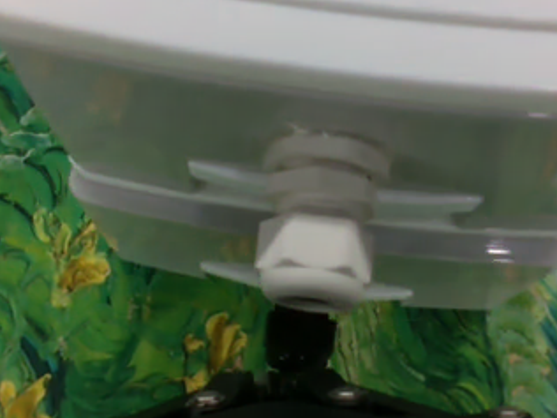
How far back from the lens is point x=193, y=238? Maybe 11.5in.
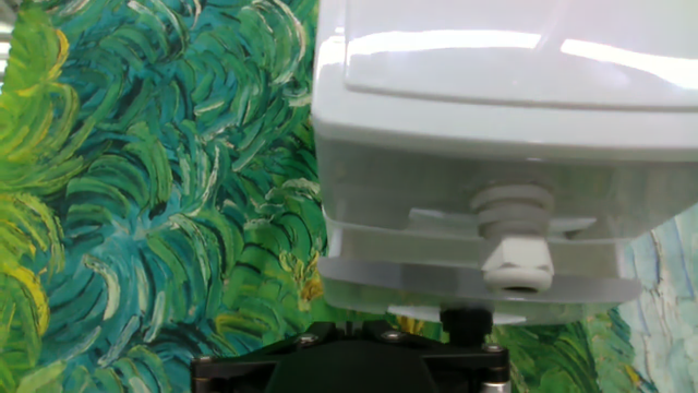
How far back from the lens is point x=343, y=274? Maybe 10.1in.
